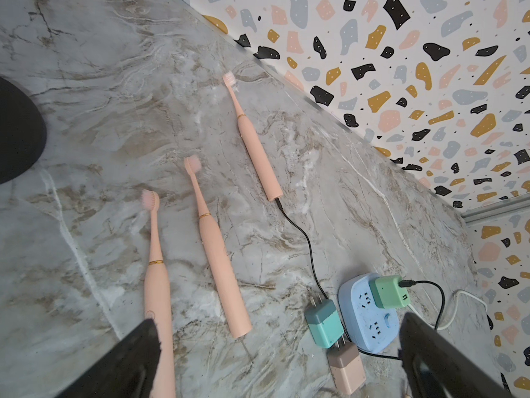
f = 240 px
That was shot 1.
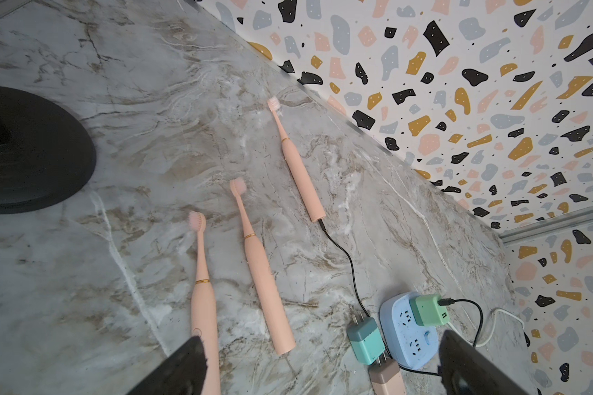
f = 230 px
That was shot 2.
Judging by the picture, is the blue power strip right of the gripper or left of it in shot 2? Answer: Right
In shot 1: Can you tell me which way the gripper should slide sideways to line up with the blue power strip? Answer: Right
